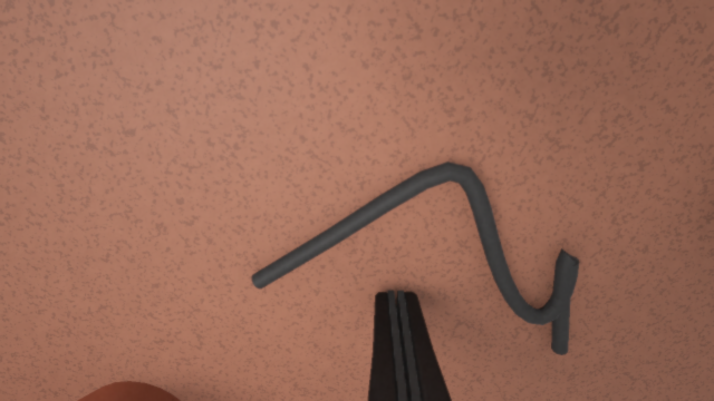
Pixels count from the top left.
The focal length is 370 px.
In the actual world, the surface at (480, 372) is how far from the surface at (388, 116) (cm)? Return JSON.
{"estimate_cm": 9.0}

Find the distance between the surface at (388, 116) and the camera. (Unit: cm) Return JSON.
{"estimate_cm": 8.3}

How far does the surface at (2, 348) lie from the point of view of this shot (cm)? Return JSON.
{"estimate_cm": 11.4}

need distance the surface at (2, 348) to the surface at (293, 216)
(Unit: cm) Return JSON.
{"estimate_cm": 10.3}

Between the surface at (35, 80) and the surface at (480, 372), which is at greater depth? Return JSON.
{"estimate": "surface at (480, 372)"}

Estimate the camera's range to the surface at (227, 147). (Unit: cm) Return JSON.
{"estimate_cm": 8.6}

How far off is the surface at (52, 159) from whoever took this picture (cm)? Return JSON.
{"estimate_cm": 8.7}

Can you tell how far the surface at (293, 216) is from the camera (cm)? Return JSON.
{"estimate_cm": 9.4}

